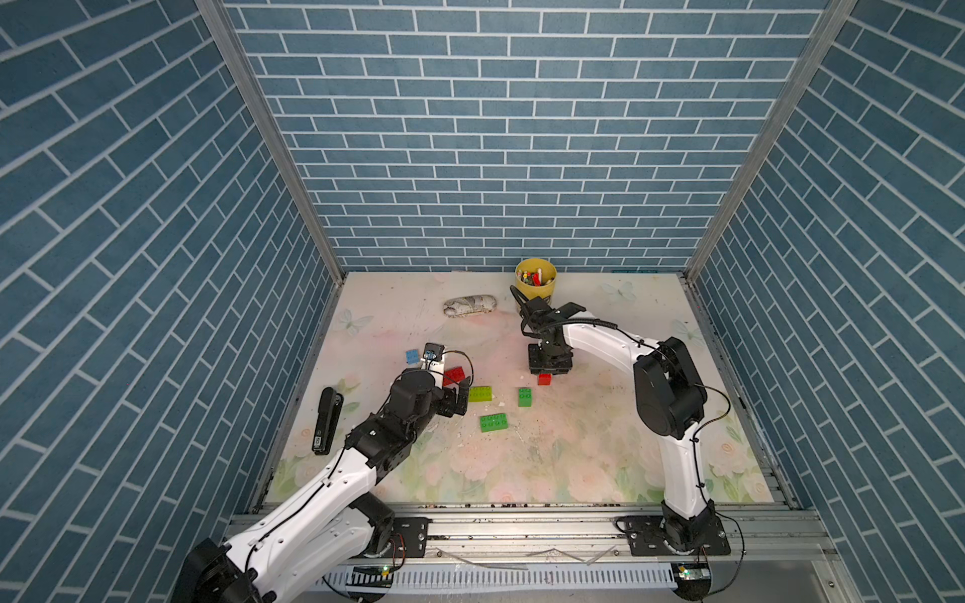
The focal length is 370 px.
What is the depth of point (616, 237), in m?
1.164
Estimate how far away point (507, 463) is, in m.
0.853
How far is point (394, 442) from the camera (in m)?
0.575
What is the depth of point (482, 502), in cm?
80.9
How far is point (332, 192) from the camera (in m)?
1.036
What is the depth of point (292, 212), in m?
1.014
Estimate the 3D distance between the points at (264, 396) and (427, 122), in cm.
75.9
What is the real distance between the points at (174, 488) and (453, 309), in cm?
69.4
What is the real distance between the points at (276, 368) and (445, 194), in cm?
63.5
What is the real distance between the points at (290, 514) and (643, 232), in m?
1.099
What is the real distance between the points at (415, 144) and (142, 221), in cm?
56.4
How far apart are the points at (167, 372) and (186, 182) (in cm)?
33.7
